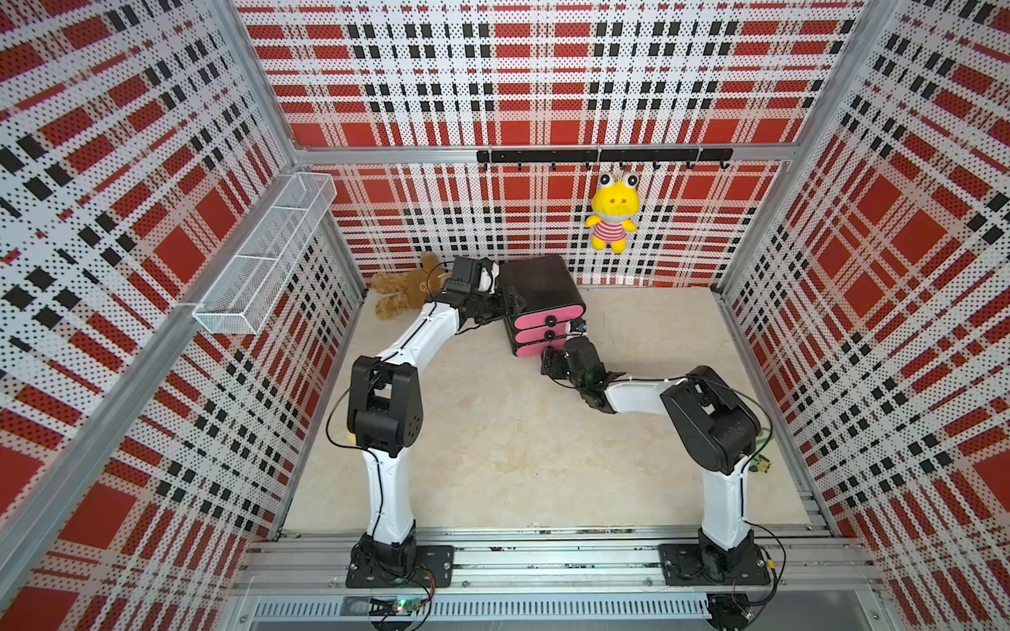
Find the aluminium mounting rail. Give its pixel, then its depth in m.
(559, 561), 0.764 m
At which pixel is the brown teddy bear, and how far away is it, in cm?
(400, 292), 114.8 cm
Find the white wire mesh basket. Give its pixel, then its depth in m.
(274, 243), 0.803 m
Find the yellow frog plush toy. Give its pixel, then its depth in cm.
(614, 200), 93.7 cm
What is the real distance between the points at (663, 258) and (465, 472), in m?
0.856
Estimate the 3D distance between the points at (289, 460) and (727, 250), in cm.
132.4
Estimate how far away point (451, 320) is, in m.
0.683
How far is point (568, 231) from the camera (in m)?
1.134
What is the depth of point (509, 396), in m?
1.000
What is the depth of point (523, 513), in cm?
81.9
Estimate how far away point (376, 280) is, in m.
1.109
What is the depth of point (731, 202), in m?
1.047
